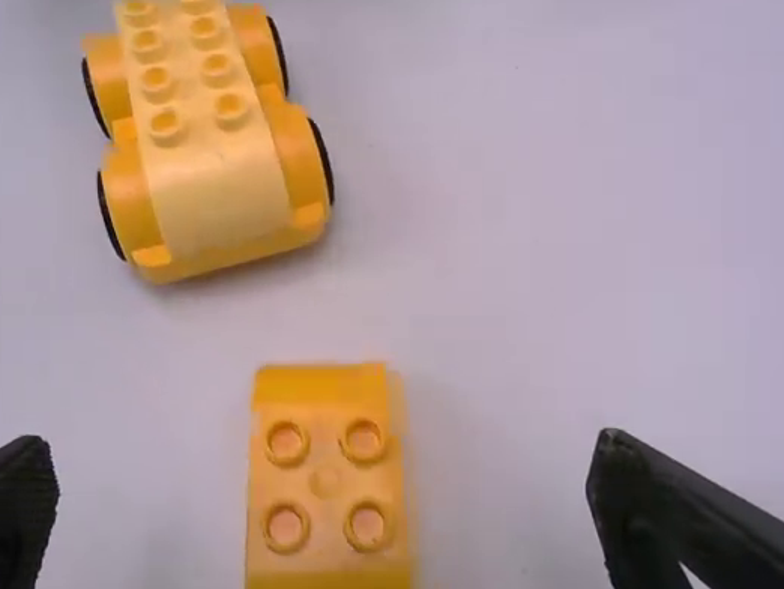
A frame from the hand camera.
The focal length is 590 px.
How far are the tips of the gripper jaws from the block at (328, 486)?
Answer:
0.024m from the fingertips.
